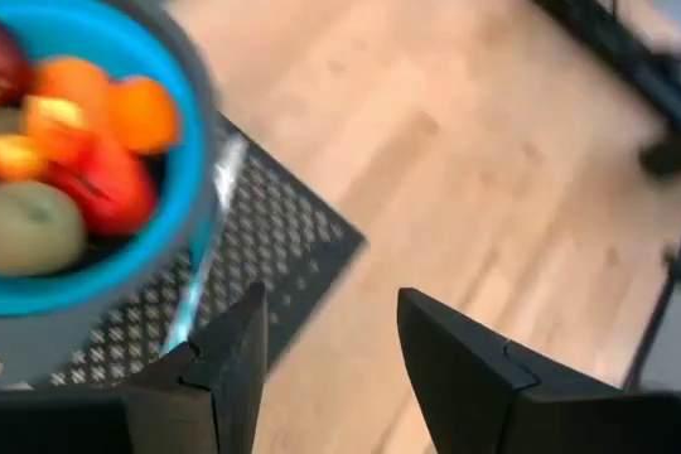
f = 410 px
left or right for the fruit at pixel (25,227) left
